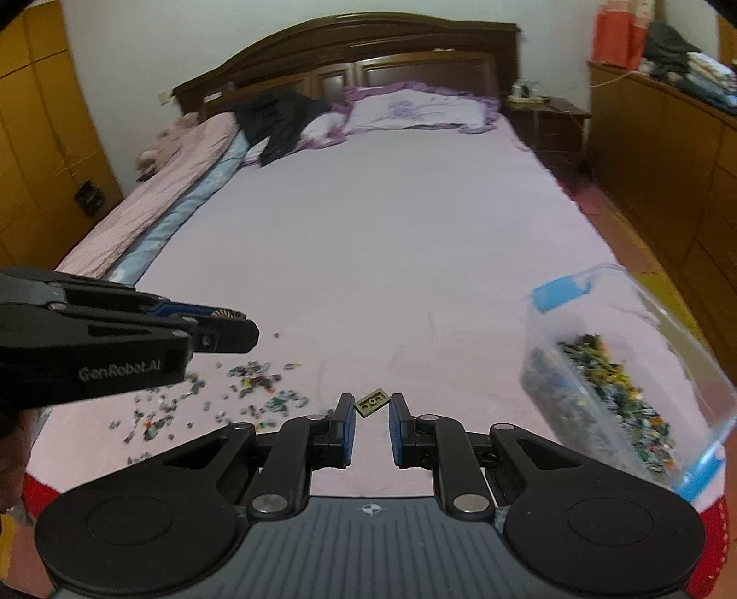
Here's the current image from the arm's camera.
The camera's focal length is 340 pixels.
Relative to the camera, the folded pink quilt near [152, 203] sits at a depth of 0.993 m.
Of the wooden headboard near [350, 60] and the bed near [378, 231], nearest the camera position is the bed.
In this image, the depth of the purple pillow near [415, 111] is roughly 1.384 m.
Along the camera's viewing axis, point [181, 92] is 1.579 m out.
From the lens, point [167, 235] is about 1.002 m away.
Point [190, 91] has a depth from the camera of 1.580 m.
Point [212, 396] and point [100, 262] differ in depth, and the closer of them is point [212, 396].
